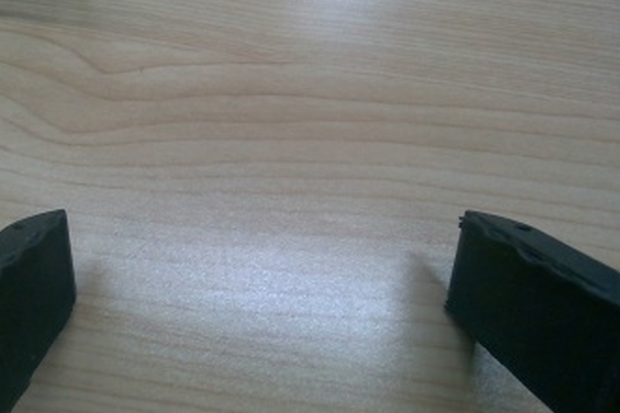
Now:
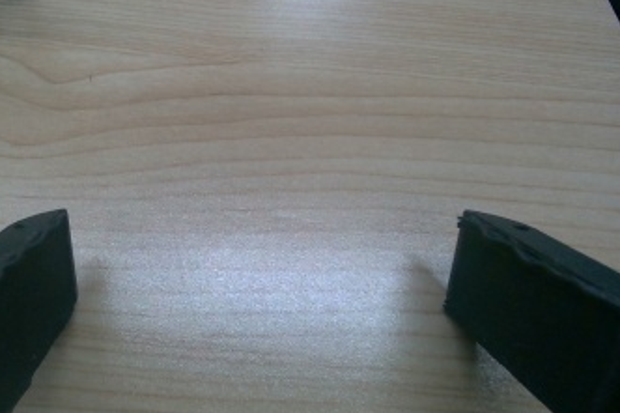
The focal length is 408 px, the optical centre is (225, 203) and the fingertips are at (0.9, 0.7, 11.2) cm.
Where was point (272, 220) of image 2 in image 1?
[318, 223]
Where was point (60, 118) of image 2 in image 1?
[110, 108]
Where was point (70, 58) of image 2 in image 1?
[121, 50]
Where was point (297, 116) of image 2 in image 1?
[347, 121]
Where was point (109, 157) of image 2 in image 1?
[157, 150]
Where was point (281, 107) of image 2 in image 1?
[330, 110]
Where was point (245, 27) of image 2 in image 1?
[297, 28]
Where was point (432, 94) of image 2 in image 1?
[484, 106]
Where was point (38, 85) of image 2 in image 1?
[89, 74]
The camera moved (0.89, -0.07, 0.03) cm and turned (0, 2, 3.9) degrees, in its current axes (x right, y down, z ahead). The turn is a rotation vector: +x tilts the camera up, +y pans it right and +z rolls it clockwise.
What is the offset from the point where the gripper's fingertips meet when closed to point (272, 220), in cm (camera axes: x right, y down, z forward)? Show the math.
Same point in image 1: (318, 223)
Lens distortion: small
Corrected for the turn = (318, 223) rotated by (0, -2, -3.9) degrees = (304, 217)
Shift in x = 304 − 272 = 32 px
Pixels from centre = 304 − 225 = 79 px
Depth = (focal length × move right − pixels from centre × move ahead) / shift = (408 × 0.89 − 79 × 0.03) / 32 = (363.12 − 2.37) / 32 = 360.75 / 32 = 11.3 cm
Right of the camera = (x − centre x) × depth / focal length = (272 − 225) × 11.3 / 408 = 1.3 cm
Down from the camera = (y − centre y) × depth / focal length = (220 − 203) × 11.3 / 408 = 0.5 cm
Offset = (right, down, depth) − fingertips = (1.3, 0.5, 11.3) − (0.9, 0.7, 11.2) = (0.4, -0.2, 0.1) cm
Would the fingertips close on that exact spot? yes
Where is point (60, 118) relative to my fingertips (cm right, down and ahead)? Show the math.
Same point in image 1: (110, 108)
Lens distortion: small
Corrected for the turn = (110, 108) rotated by (0, -2, -3.9) degrees = (88, 116)
Shift in x = 88 − 60 = 28 px
Pixels from centre = 88 − 225 = -137 px
Depth = (focal length × move right − pixels from centre × move ahead) / shift = (408 × 0.89 − (-137) × 0.03) / 28 = (363.12 − (-4.11)) / 28 = 367.23 / 28 = 13.1 cm
Right of the camera = (x − centre x) × depth / focal length = (60 − 225) × 13.1 / 408 = -5.3 cm
Down from the camera = (y − centre y) × depth / focal length = (118 − 203) × 13.1 / 408 = -2.7 cm
Offset = (right, down, depth) − fingertips = (-5.3, -2.7, 13.1) − (0.9, 0.7, 11.2) = (-6.2, -3.4, 1.9) cm
Would the fingertips close on that exact spot? no
